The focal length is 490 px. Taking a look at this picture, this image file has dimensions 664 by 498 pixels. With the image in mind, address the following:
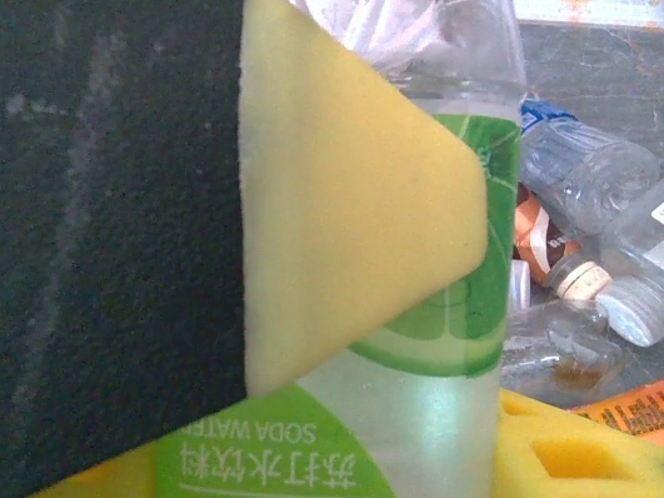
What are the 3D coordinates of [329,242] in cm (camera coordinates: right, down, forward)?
(0.0, -0.1, 4.8)

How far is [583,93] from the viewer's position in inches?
17.06

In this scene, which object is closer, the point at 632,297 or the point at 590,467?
the point at 590,467

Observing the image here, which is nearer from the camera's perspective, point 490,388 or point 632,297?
point 490,388

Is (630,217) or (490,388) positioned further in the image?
(630,217)

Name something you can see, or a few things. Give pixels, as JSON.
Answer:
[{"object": "green soda-water label", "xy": [458, 344]}]

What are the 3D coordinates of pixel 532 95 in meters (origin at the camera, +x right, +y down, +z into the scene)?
(0.189, -0.145, 0.456)

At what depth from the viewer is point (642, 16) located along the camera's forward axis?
0.45 m

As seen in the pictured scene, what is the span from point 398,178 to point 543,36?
1.745ft

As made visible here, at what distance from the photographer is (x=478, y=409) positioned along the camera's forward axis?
0.06m

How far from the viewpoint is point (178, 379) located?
0.04m

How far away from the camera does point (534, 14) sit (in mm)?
513

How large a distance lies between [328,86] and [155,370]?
0.104 feet

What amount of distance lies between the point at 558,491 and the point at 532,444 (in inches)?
0.44

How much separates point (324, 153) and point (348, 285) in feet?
0.04

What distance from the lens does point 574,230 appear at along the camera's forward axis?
12.90 inches

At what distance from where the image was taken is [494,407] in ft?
0.21

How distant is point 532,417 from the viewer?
7.8 centimetres
